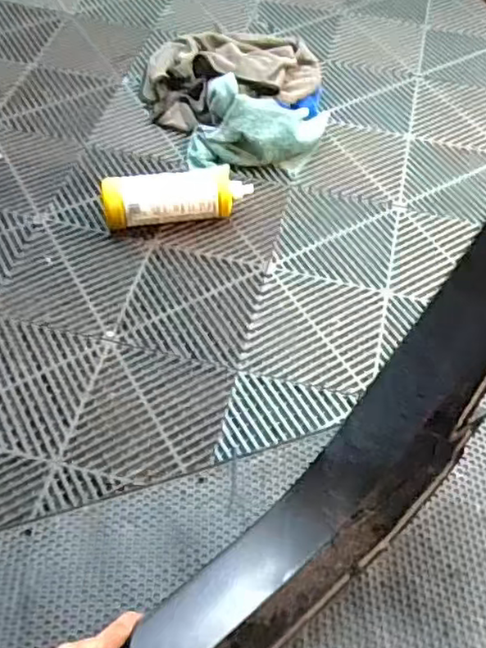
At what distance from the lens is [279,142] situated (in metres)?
1.117

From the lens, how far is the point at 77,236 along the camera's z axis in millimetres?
1069

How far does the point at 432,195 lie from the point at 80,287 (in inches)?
24.72

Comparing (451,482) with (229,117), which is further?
(229,117)

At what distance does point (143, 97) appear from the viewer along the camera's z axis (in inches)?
48.86

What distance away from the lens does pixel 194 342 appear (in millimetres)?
958

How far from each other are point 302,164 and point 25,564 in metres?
0.773

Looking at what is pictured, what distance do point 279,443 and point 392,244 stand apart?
1.338 feet

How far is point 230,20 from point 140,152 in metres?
0.448

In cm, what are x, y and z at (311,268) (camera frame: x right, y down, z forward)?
(11.2, -9.1, 103.8)

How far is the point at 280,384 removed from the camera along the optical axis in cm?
92.6

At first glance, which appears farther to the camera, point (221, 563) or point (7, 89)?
point (7, 89)

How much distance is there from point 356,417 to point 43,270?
60.2cm

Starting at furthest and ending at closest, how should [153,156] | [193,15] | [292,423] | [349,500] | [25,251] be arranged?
[193,15] > [153,156] > [25,251] > [292,423] > [349,500]

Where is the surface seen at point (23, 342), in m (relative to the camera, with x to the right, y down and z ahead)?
(-0.325, 0.027, 0.964)

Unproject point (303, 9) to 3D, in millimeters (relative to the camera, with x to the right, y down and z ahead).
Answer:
(138, -718, 1442)

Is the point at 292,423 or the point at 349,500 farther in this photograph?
the point at 292,423

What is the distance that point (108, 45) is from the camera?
4.370 ft

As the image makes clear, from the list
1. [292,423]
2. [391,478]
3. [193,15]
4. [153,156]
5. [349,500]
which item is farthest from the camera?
[193,15]

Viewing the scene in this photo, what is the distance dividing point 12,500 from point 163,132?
2.300 feet

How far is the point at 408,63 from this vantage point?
1.329 m

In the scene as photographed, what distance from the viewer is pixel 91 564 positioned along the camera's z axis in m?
0.778

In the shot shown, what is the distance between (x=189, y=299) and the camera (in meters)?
1.007
